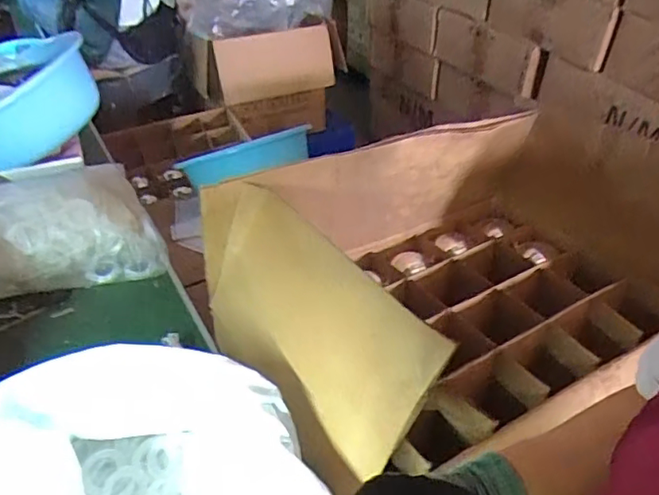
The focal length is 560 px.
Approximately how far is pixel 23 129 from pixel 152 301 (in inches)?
24.29

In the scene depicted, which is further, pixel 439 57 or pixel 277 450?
pixel 439 57

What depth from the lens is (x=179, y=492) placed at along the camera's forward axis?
29.59 inches

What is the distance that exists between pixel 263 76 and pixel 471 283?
1.29 meters

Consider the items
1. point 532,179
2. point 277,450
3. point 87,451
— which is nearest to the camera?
point 277,450

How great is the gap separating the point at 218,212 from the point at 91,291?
363 mm

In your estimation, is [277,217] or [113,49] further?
[113,49]

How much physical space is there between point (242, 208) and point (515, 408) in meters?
0.48

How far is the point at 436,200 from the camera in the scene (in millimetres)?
1082

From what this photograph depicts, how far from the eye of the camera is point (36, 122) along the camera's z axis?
4.414 ft

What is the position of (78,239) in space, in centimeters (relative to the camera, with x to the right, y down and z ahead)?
(-43.8, -1.4, 99.2)

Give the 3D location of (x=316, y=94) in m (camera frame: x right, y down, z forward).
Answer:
(-0.050, -0.616, 2.283)

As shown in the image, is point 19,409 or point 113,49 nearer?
point 19,409

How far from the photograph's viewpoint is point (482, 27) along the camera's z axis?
1.91 meters

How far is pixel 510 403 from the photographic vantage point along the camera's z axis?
791 mm

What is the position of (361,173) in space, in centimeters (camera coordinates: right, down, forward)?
(5.2, -12.1, 92.3)

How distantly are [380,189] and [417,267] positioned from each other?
181 millimetres

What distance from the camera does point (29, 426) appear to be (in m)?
0.64

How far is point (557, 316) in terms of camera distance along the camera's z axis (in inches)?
35.20

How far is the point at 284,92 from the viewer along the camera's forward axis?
2112 mm

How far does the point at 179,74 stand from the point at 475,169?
127.1 cm

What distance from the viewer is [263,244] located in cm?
86.5

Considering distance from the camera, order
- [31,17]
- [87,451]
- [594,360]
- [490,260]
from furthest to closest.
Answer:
[31,17], [490,260], [594,360], [87,451]
